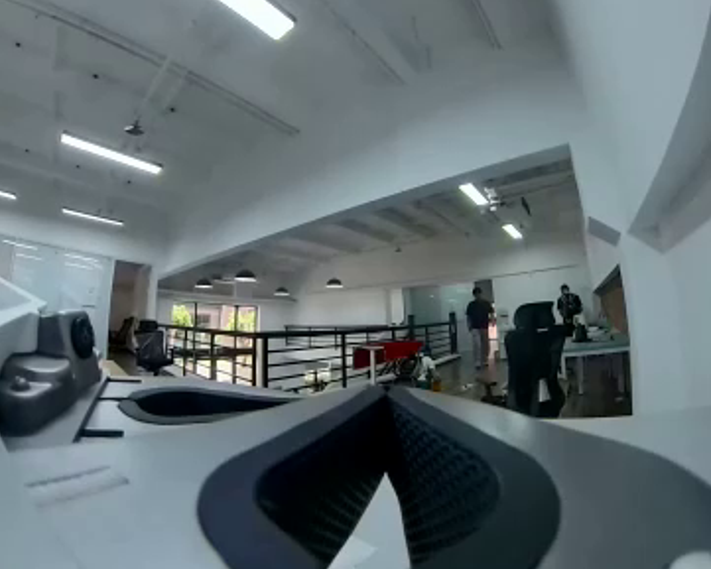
depth diff pixel (658, 282) - pixel (633, 34)	2.2 feet
shallower of pixel (572, 136) and pixel (520, 221)	Pixel (572, 136)
camera range to pixel (318, 172)	9.9 feet
